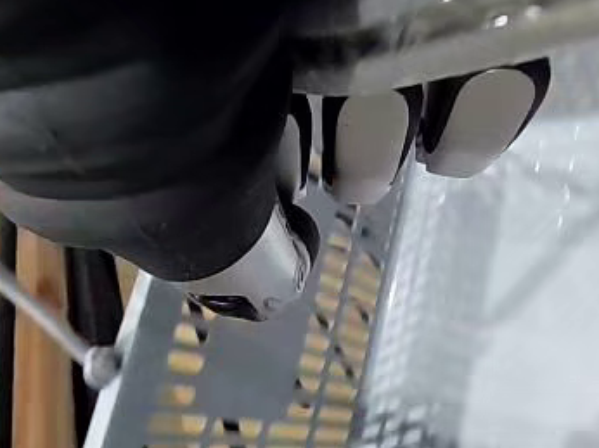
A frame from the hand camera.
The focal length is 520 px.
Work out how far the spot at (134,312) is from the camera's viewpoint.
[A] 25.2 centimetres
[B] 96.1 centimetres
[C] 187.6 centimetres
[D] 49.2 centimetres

[A] 25.2 centimetres

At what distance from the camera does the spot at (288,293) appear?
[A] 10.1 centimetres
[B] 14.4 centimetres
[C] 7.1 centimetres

[A] 10.1 centimetres

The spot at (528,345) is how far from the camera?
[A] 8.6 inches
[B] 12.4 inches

[B] 12.4 inches

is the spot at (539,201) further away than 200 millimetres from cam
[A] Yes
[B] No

[A] Yes

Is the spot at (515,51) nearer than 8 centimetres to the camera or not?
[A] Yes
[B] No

[A] Yes

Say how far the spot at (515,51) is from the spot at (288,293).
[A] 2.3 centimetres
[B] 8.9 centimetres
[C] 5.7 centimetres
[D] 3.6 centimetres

[C] 5.7 centimetres

